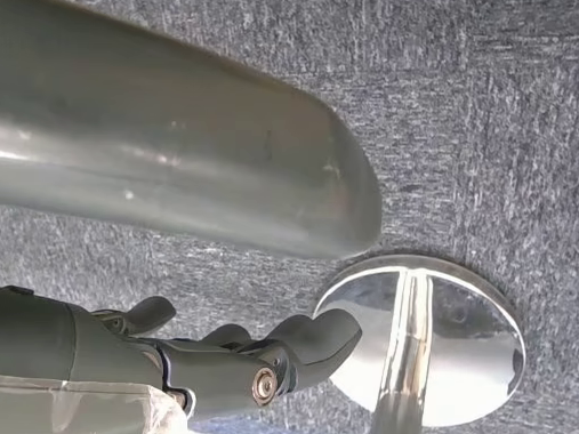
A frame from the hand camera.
### I'd like the distance from the camera to the spot at pixel (x=504, y=257). [inches] Number only.
27

### What is the distance between the camera and the spot at pixel (x=17, y=225) in inches? Number only.
35

### If I'm looking through this camera, how far away is the spot at pixel (x=397, y=185) in inches? Number only.
26

### Need depth of the spot at pixel (x=535, y=376) from the camera. [inches] Number only.
30

### Please tell me the depth of the spot at pixel (x=396, y=94) as seen from the camera. [inches] Number only.
24

